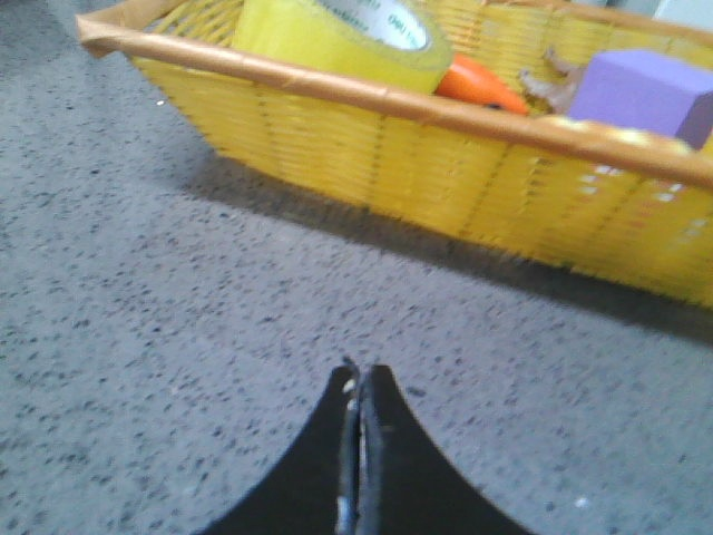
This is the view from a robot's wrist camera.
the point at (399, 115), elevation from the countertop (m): 0.065
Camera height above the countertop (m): 0.140
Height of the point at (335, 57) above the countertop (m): 0.059
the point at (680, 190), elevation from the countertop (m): 0.067
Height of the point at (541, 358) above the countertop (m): 0.000
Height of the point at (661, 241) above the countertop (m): 0.040
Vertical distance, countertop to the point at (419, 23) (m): 0.060
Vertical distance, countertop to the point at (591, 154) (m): 0.073
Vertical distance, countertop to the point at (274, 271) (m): 0.000
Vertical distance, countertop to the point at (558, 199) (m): 0.047
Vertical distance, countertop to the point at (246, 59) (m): 0.068
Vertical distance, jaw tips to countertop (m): 0.045
